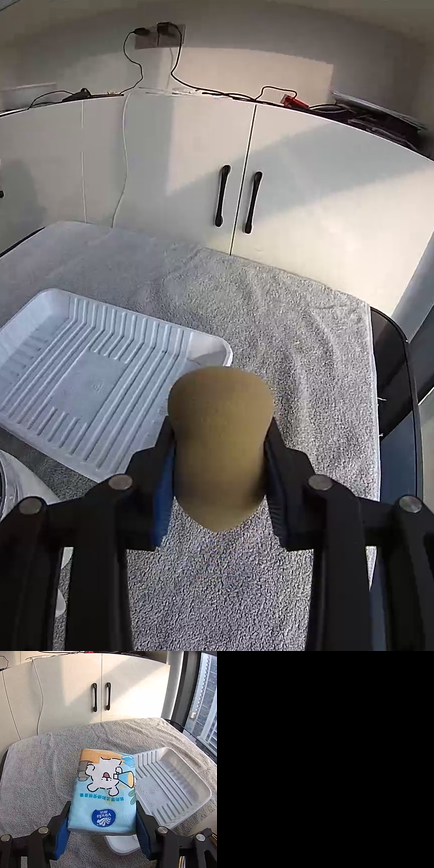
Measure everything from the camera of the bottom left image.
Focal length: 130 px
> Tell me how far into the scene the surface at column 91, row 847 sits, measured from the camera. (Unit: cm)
19.1
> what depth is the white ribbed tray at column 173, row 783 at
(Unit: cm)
30.7
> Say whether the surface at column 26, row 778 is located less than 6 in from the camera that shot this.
No
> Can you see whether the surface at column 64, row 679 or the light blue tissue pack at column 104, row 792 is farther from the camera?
surface at column 64, row 679
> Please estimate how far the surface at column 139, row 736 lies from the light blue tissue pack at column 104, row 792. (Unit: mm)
395
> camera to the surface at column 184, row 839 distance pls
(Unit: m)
0.063
